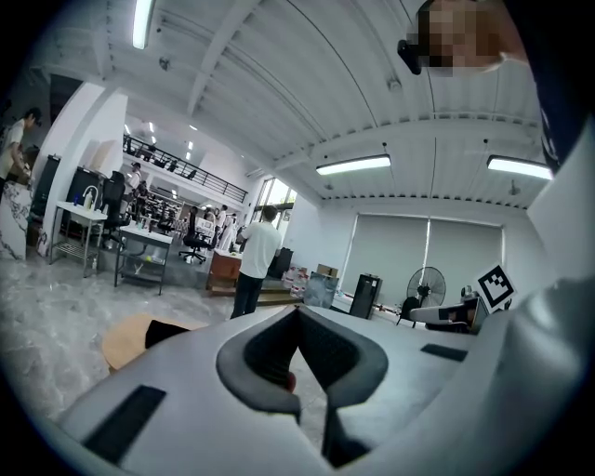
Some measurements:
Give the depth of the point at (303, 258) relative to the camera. 4.34 m
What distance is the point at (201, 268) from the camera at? 2.46 m
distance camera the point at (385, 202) 3.09 m
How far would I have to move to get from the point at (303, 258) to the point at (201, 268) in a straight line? 2.83 m
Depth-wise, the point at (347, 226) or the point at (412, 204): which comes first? the point at (412, 204)
